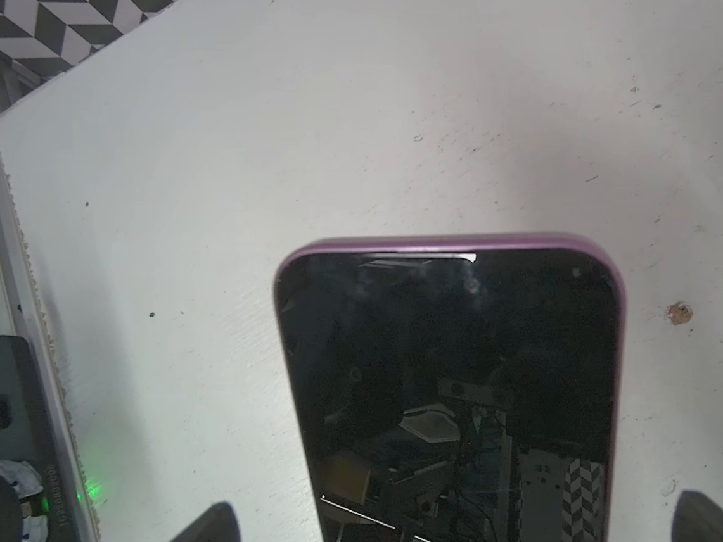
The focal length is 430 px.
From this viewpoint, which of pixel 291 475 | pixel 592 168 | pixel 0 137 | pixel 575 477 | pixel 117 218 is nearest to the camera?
pixel 575 477

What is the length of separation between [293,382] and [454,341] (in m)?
0.039

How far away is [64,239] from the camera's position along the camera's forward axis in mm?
317

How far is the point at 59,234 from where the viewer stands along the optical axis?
319 mm

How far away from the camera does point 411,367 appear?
89 mm

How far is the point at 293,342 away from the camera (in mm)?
97

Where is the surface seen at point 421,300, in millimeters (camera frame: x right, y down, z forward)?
(13, 6, 84)

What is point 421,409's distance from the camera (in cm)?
9.1

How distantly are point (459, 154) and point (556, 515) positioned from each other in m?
0.188

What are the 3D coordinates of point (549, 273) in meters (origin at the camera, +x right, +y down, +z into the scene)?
(0.035, 0.000, 0.073)

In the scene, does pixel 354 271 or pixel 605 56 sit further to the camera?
pixel 605 56

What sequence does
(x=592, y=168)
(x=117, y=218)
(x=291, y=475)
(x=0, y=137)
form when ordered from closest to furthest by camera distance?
(x=592, y=168), (x=291, y=475), (x=117, y=218), (x=0, y=137)

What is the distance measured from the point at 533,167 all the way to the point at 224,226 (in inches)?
7.31

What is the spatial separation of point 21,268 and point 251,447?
199 mm

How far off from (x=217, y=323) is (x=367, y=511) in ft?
0.601

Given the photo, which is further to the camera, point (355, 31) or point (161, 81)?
point (161, 81)

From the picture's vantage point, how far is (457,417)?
0.088m

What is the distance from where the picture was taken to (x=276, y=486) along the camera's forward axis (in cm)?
23.3

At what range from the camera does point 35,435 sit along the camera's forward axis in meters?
0.283

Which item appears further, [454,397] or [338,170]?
[338,170]

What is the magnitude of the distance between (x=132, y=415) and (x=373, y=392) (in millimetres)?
229

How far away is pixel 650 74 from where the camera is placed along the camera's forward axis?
0.208 m

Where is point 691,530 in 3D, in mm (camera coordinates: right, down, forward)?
(65, 48, 71)
